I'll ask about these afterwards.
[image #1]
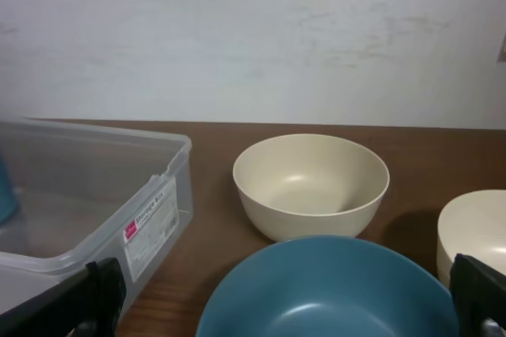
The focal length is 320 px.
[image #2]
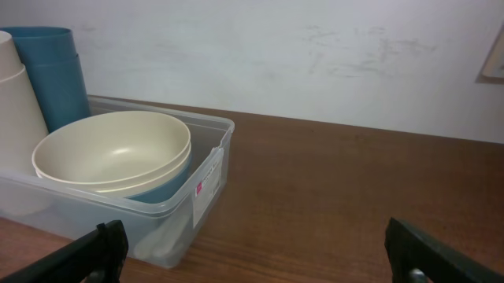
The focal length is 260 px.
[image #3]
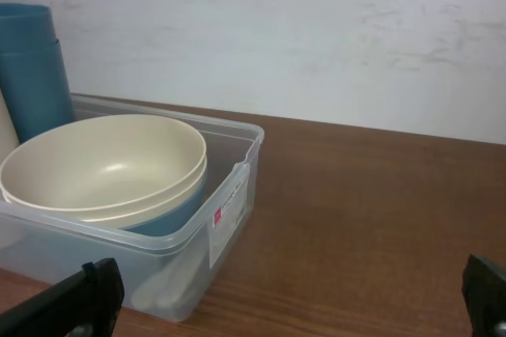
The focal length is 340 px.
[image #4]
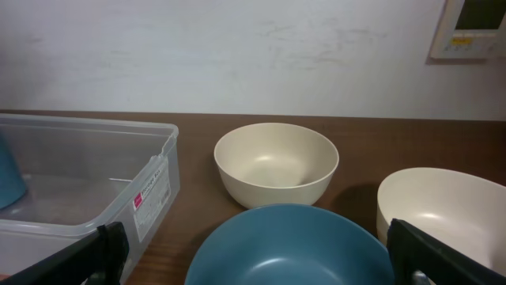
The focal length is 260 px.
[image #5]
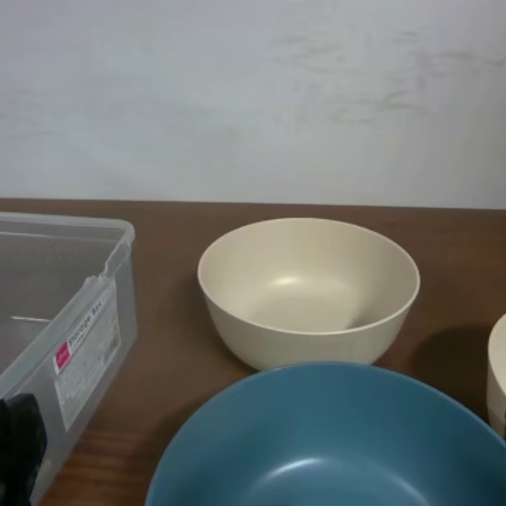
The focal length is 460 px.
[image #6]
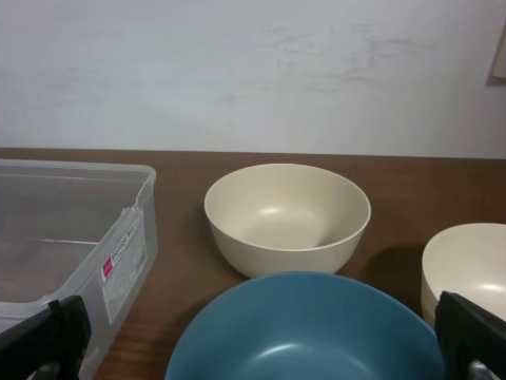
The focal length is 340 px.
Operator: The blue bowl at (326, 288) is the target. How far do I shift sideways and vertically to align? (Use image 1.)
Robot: About 1.5in right and 5.4in down.
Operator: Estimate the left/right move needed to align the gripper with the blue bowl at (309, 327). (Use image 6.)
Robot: That's 1.7in right.
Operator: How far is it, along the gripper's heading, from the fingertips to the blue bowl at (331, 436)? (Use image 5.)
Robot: I'd say 4.9in.
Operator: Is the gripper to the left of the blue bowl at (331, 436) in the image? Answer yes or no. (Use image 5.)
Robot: yes
